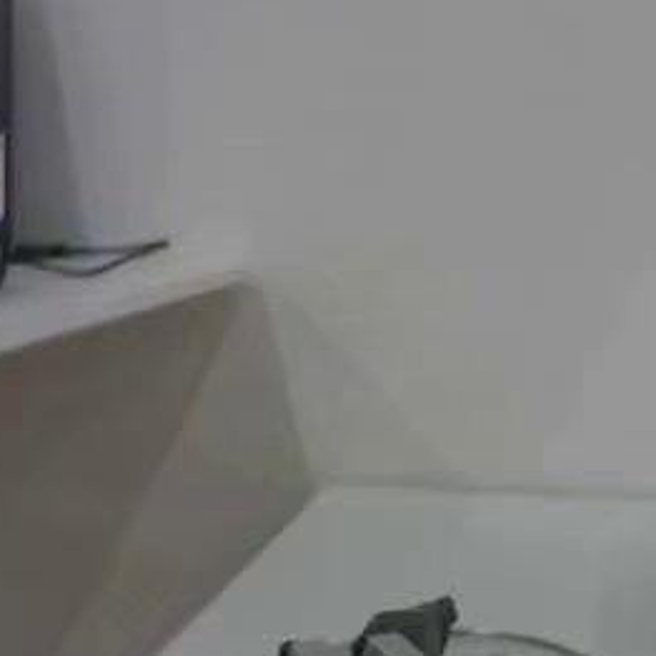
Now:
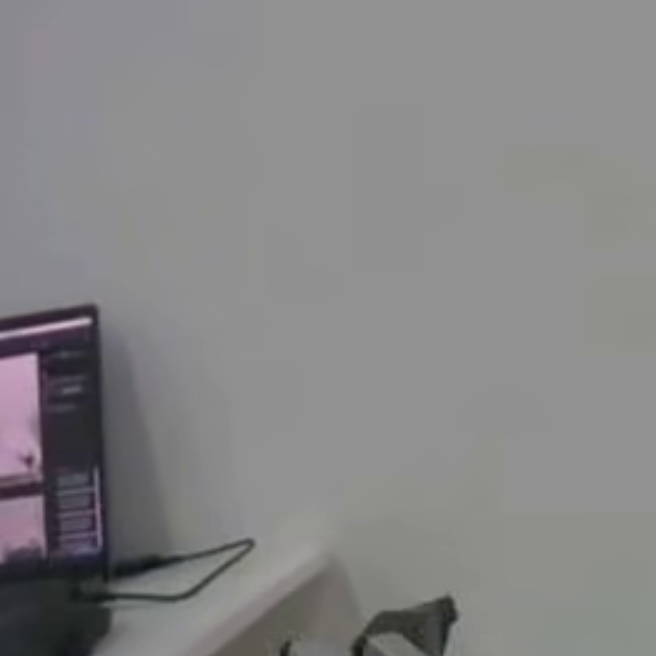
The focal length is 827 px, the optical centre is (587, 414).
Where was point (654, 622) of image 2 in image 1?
[566, 386]
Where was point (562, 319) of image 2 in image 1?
[520, 56]
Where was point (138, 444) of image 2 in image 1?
[52, 121]
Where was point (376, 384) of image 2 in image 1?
[316, 95]
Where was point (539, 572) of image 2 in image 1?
[459, 320]
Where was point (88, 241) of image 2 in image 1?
out of view
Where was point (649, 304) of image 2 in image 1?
[614, 55]
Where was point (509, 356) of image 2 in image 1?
[460, 88]
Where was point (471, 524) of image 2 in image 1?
[398, 261]
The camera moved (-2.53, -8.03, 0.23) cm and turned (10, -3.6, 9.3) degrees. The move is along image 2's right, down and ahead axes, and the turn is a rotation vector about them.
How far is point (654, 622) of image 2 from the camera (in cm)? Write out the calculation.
In image 1: (566, 386)
Lens distortion: small
With the camera's turn undone = (566, 386) rotated by (-10, 3.6, -9.3) degrees = (625, 530)
Shift in y = 530 - 622 = -92 px
Pixels from centre = 530 - 414 = 116 px
Depth = (focal length × move down - pixels from centre × move ahead) / shift = (827 × (-8.03) - 116 × 0.23) / (-92) = (-6640.81 - 26.68) / (-92) = -6667.49 / (-92) = 72.5 cm
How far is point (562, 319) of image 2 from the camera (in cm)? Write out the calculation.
In image 1: (520, 56)
Lens distortion: small
With the camera's turn undone = (520, 56) rotated by (-10, 3.6, -9.3) degrees = (532, 228)
Shift in y = 228 - 319 = -91 px
Pixels from centre = 228 - 414 = -186 px
Depth = (focal length × move down - pixels from centre × move ahead) / shift = (827 × (-8.03) - (-186) × 0.23) / (-91) = (-6640.81 - (-42.78)) / (-91) = -6598.03 / (-91) = 72.5 cm
